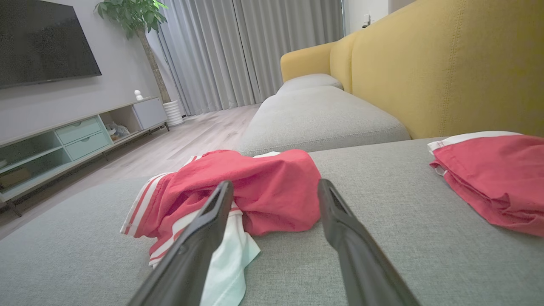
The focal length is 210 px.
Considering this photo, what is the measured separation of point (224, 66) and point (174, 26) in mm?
1012

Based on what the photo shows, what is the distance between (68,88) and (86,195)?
2511mm

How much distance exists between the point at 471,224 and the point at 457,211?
0.069 ft

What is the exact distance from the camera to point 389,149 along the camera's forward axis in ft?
1.329

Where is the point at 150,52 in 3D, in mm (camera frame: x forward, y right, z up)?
(2949, -1754, 1684)

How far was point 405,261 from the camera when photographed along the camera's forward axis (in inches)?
7.55

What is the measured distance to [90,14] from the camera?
2340 millimetres

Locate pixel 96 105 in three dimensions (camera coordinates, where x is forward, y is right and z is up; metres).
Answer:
(2.375, -2.047, 0.757)

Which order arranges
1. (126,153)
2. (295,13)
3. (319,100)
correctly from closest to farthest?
(319,100), (126,153), (295,13)

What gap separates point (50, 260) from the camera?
29.0cm

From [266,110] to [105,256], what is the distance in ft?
2.952

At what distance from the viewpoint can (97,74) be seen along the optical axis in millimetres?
2320

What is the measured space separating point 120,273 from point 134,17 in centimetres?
352.6

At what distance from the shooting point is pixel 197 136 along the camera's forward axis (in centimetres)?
244.9

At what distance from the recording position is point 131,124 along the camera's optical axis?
2.555 meters

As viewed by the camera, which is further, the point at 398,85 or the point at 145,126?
the point at 145,126

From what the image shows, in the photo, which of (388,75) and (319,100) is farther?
(319,100)

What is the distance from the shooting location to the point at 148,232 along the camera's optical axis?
0.242 m

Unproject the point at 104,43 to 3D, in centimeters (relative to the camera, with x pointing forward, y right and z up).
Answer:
(250.5, -209.1, 157.5)

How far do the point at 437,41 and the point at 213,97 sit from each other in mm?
3781

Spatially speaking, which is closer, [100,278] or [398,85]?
[100,278]

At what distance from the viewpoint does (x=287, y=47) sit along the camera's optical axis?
3.310m

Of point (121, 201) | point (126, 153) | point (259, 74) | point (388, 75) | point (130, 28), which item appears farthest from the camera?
point (259, 74)
